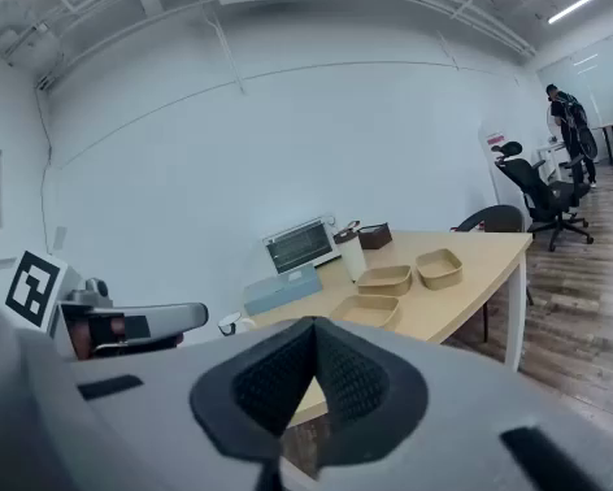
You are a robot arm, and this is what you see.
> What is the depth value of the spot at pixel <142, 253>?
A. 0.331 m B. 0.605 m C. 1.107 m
C
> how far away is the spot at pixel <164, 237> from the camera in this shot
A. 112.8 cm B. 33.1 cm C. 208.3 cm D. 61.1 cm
A
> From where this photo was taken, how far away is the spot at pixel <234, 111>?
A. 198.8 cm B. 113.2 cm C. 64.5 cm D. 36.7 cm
B
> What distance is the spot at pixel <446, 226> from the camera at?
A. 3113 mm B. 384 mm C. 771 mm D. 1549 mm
D
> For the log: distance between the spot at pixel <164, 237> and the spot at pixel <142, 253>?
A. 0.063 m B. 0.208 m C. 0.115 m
B
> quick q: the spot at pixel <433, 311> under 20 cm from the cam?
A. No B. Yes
A
